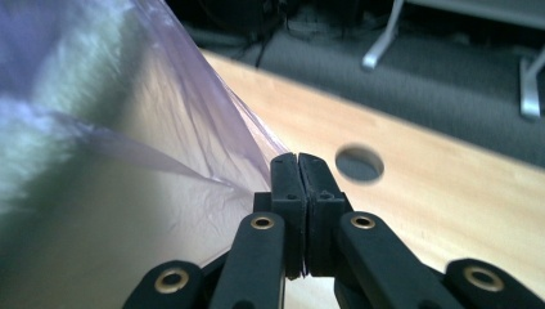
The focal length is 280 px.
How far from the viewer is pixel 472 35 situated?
166.0 centimetres

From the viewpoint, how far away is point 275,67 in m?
1.515

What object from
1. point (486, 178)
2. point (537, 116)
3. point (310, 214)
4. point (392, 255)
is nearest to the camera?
point (392, 255)

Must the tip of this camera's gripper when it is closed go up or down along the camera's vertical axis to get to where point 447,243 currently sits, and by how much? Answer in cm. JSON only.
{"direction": "down", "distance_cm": 6.9}

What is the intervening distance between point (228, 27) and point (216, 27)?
0.224 ft

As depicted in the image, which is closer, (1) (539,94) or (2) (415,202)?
(2) (415,202)

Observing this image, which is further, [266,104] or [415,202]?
[266,104]

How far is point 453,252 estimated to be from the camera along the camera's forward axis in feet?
0.753

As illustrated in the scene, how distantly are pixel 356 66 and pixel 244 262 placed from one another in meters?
1.629

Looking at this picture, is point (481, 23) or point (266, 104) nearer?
point (266, 104)

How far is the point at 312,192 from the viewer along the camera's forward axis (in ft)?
0.272

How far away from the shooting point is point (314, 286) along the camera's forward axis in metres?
0.212

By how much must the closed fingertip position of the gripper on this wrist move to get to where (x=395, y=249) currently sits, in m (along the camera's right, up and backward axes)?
(0.017, -0.013, 0.053)

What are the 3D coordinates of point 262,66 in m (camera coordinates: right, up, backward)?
(-0.049, 0.481, -1.526)

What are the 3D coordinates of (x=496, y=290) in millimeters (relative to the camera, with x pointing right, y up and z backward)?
(40, -24, -49)

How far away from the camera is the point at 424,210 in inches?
10.00

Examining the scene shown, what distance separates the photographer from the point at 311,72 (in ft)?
4.883

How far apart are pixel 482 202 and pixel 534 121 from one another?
143.3 cm

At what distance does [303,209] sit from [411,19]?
2035mm

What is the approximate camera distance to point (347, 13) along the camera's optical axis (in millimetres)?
1547

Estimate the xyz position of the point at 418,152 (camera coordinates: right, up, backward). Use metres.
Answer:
(0.157, 0.002, -0.298)

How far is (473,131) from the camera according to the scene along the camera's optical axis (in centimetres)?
123.0

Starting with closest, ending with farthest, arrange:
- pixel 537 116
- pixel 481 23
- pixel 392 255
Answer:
pixel 392 255, pixel 537 116, pixel 481 23

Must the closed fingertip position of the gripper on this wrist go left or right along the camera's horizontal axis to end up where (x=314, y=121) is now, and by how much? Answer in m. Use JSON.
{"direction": "right", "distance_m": 0.040}

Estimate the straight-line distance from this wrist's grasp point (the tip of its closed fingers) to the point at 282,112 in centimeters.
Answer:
22.8

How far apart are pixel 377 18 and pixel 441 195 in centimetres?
179.0

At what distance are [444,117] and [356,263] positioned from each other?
1.463 meters
